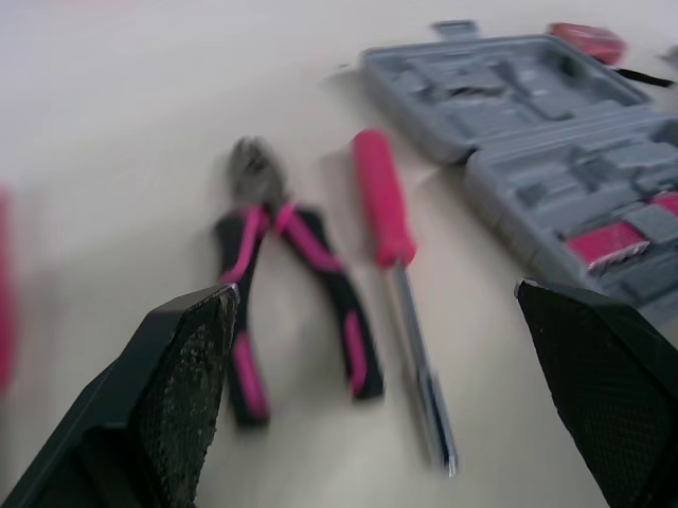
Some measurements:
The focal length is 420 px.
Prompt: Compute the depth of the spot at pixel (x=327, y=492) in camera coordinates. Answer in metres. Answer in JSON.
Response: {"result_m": 0.133}

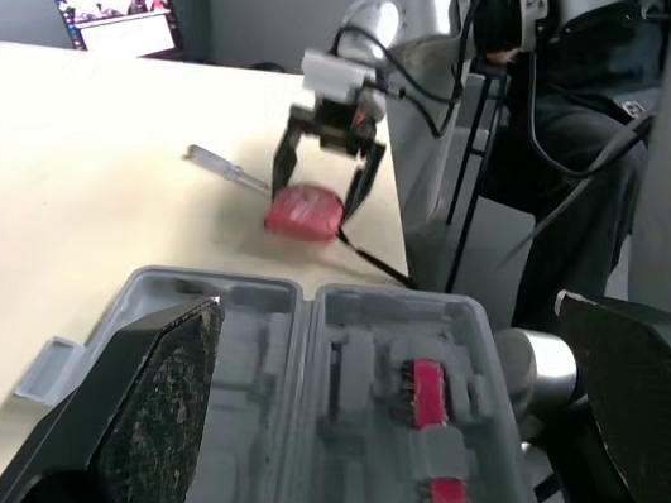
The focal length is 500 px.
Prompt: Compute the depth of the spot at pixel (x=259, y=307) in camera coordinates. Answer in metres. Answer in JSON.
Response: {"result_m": 0.334}

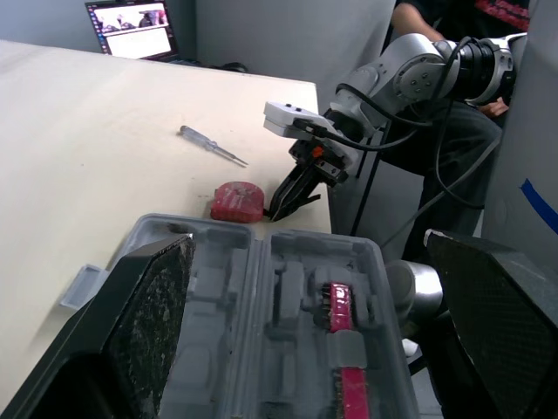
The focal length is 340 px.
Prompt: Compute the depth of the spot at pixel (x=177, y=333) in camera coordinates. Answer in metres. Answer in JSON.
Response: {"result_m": 0.087}

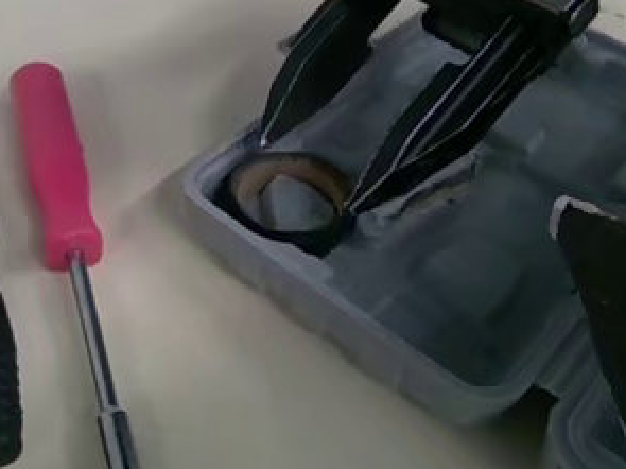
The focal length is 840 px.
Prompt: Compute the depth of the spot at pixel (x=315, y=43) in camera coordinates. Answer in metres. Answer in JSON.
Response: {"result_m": 0.276}

